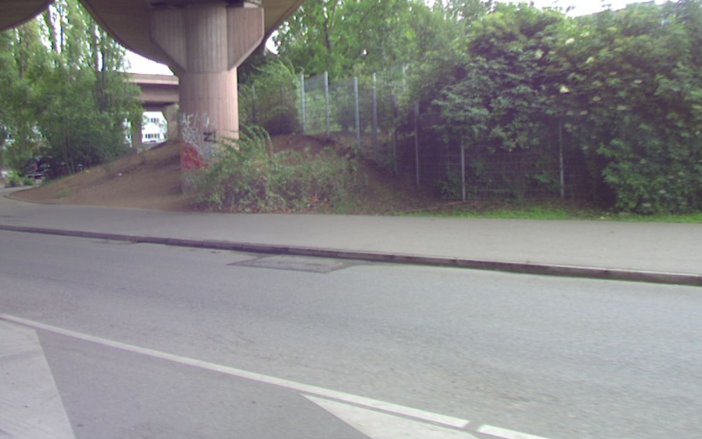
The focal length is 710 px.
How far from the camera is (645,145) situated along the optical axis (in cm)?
1435

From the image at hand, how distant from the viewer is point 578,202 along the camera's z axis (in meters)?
15.8

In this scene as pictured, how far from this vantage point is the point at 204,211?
19.2 m

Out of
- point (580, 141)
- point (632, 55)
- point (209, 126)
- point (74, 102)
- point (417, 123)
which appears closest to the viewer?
point (632, 55)

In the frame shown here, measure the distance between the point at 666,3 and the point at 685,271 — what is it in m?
8.13

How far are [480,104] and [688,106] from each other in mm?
4282

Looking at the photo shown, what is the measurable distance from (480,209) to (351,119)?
9.25m

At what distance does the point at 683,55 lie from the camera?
14042mm

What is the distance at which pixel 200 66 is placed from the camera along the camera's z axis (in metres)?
22.2

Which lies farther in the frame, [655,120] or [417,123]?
[417,123]

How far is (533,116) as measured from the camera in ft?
52.8

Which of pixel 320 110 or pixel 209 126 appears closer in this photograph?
pixel 209 126

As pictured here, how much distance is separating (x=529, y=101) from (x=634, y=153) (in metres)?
2.54

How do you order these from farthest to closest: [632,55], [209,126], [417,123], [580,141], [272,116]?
[272,116] → [209,126] → [417,123] → [580,141] → [632,55]

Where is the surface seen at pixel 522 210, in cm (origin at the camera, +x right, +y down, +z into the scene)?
(363, -22, 1573)

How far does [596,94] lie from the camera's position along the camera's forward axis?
14783 millimetres

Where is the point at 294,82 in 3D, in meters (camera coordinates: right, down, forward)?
(-2.22, -5.24, 27.41)

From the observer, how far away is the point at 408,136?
18.7 metres

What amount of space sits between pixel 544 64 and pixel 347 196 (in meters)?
5.91

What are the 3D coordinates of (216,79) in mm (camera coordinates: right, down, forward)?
(-4352, -4418, 22401)

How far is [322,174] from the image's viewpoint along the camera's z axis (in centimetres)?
1940

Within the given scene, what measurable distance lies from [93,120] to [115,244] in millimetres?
24960

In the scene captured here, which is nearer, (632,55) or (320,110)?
(632,55)
